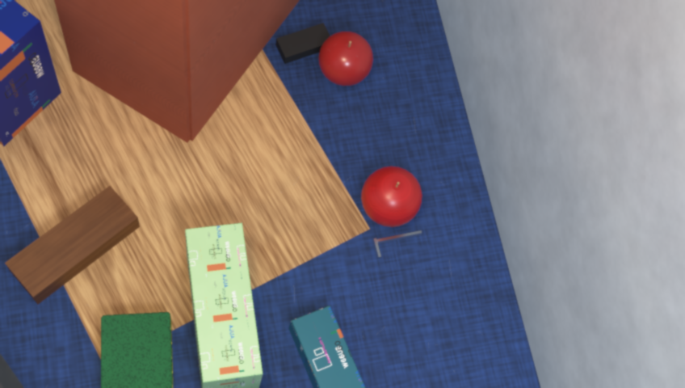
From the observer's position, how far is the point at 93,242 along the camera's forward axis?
3.530ft

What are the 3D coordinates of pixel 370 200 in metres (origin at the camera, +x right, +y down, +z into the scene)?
(0.031, 0.008, 1.117)

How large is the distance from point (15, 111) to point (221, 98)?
232 millimetres

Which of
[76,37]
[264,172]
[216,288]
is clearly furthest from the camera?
[264,172]

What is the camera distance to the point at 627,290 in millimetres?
1234

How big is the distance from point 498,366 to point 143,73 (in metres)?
0.51

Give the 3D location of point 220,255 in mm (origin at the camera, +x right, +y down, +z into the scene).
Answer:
(-125, 62, 1022)

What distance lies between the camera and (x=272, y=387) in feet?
3.53

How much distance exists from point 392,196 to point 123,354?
33.3 centimetres

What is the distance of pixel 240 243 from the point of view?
1.03m

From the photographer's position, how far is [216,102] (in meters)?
1.17

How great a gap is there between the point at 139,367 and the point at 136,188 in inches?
8.47

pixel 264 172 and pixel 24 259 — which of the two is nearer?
pixel 24 259

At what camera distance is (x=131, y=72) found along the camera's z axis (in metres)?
1.08

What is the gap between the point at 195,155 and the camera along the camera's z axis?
116.1cm

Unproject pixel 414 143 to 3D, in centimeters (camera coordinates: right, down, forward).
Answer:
(8.7, -6.1, 120.3)

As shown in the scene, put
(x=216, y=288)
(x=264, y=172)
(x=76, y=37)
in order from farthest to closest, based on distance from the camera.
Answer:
1. (x=264, y=172)
2. (x=76, y=37)
3. (x=216, y=288)

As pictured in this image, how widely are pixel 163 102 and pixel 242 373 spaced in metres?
0.32

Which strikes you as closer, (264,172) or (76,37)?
(76,37)

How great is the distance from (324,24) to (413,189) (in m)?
0.25

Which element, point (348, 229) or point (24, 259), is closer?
point (24, 259)

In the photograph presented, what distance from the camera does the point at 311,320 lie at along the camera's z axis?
3.511 ft

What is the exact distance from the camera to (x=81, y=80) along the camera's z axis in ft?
3.86
